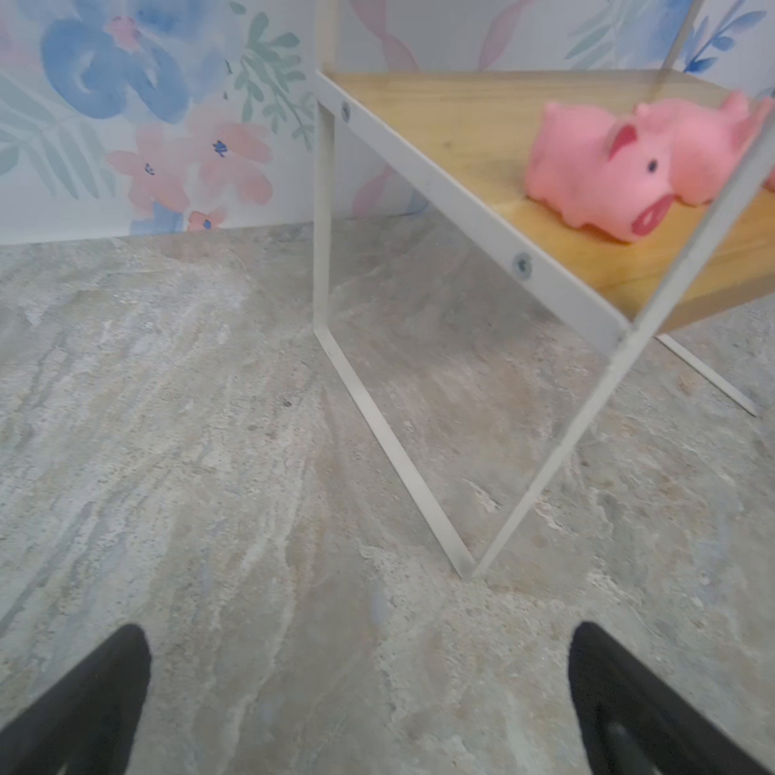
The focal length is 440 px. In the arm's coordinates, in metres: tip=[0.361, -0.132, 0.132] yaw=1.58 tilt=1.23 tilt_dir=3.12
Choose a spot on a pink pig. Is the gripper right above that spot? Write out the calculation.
Pink pig: at (599, 163)
Where the gripper would land: (333, 741)
Error right in the image ≈ 0.067 m
Error up in the image ≈ 0.104 m
Image right, in the arm's axes = (cos(yaw), sin(yaw)) = (cos(1.58), sin(1.58)) = (-0.009, 1.000)
Image up, in the arm's axes = (-sin(yaw), cos(yaw)) = (-1.000, -0.009)
Move = error right × image right + error up × image up = 0.067 × (-0.009, 1.000) + 0.104 × (-1.000, -0.009) = (-0.105, 0.066) m
New position = tip + move = (0.361, -0.132) + (-0.105, 0.066) = (0.256, -0.066) m
Length of the move = √((-0.105)² + 0.066²) = 0.124 m
Lined up (within 0.02 m)? 0.124 ≥ 0.02, so no
